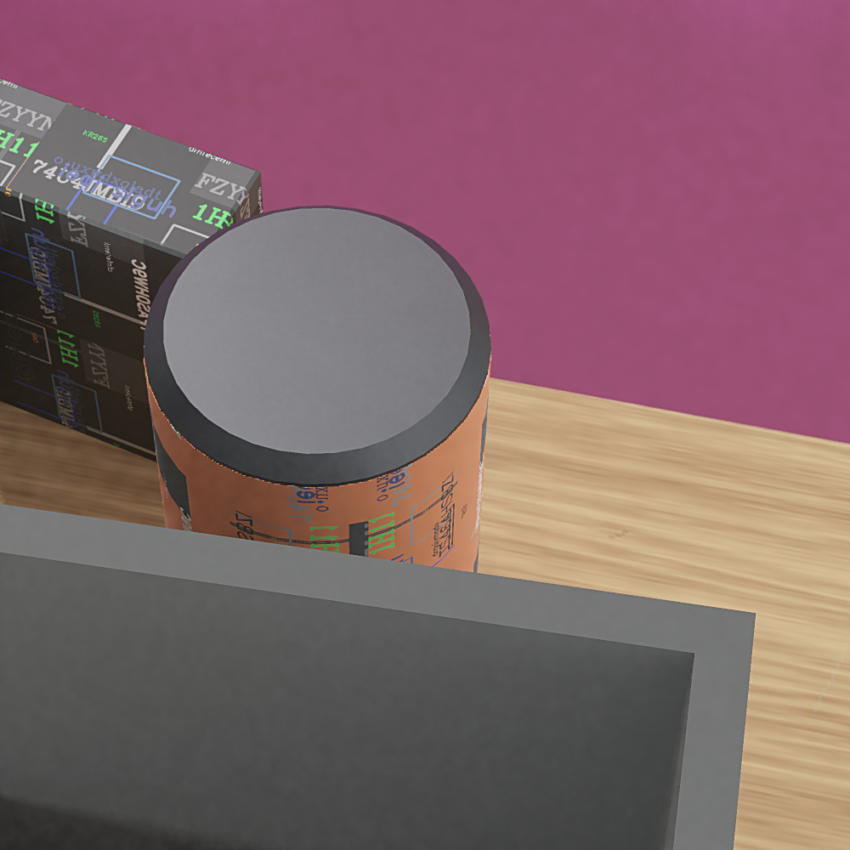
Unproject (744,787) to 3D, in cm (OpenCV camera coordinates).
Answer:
(7.1, 8.0, 54.9)

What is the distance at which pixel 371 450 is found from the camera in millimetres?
452

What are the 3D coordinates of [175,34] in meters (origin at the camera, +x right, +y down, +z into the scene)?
(-0.089, -0.139, 0.880)

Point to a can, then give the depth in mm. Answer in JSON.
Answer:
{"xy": [322, 388], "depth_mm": 459}

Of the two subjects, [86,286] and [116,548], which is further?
[86,286]

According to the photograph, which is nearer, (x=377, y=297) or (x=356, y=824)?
(x=356, y=824)

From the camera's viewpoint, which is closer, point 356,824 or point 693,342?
point 356,824

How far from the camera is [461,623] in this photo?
1.237 feet

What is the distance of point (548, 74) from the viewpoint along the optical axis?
33.67 inches

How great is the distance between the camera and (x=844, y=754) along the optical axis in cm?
55.4

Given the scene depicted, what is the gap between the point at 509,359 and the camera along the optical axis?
99.4 centimetres

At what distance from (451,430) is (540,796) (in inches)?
2.94

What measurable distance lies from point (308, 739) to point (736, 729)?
3.28 inches

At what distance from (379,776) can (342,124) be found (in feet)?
1.660

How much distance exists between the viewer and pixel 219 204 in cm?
52.9

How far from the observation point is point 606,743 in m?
0.401

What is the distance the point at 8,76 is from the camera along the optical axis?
91.8 centimetres

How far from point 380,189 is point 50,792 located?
0.502 m
